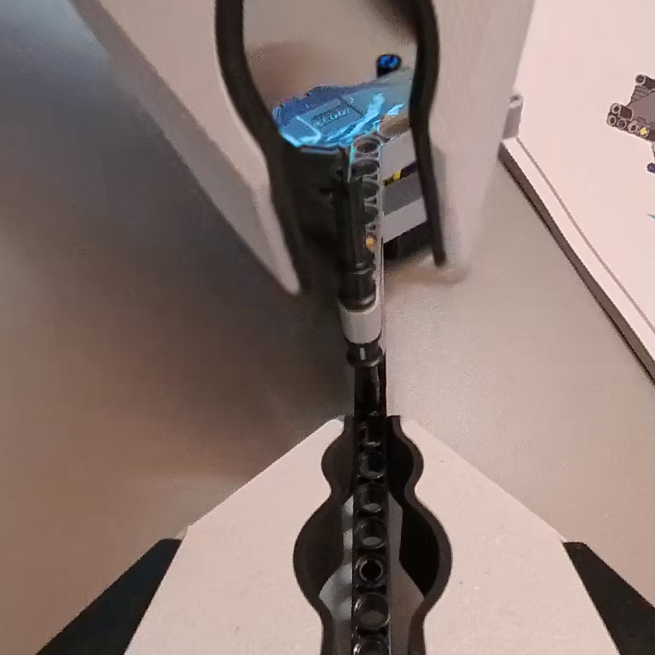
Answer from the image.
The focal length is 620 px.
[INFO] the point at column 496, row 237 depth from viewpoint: 8 inches.
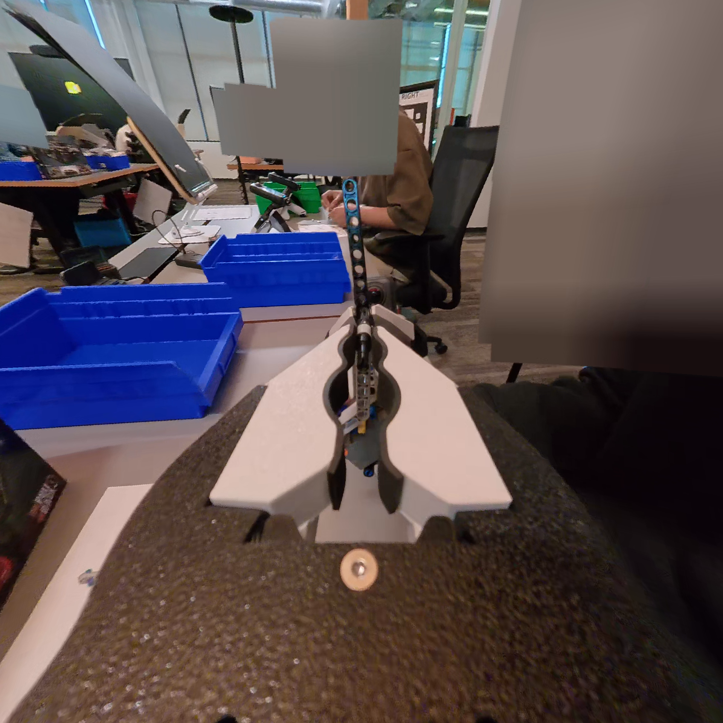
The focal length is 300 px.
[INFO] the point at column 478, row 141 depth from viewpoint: 43 inches.
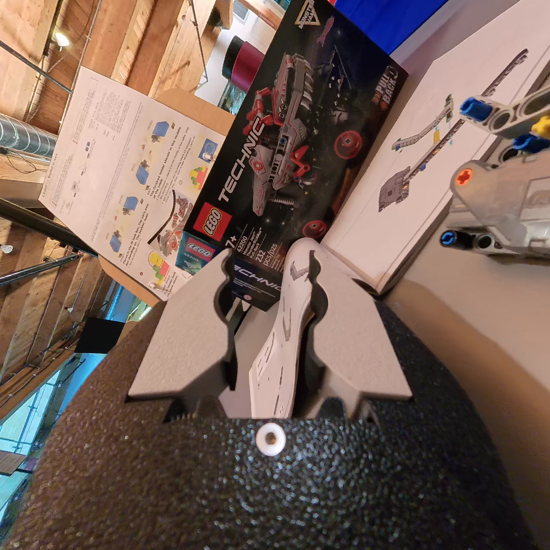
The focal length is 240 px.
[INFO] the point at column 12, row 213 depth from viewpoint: 26 inches.
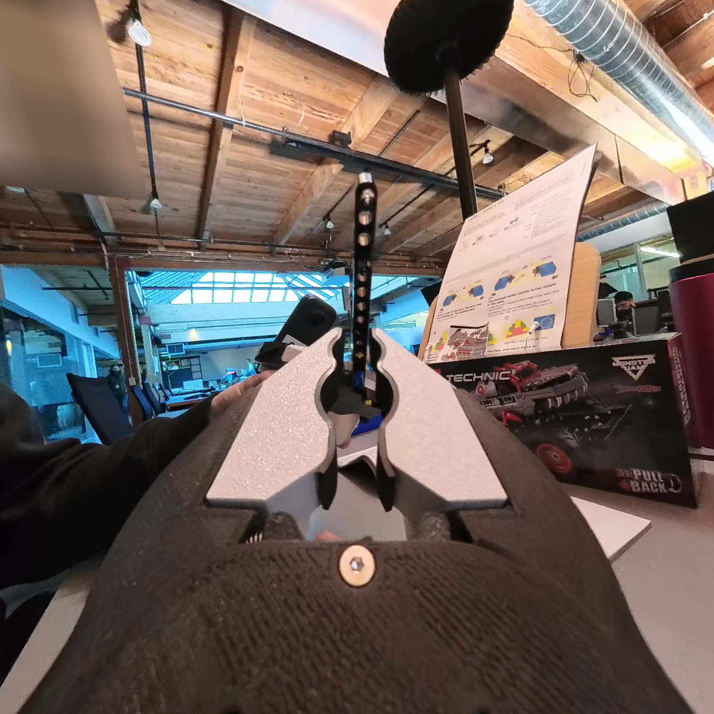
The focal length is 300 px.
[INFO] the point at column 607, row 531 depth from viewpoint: 9 inches.
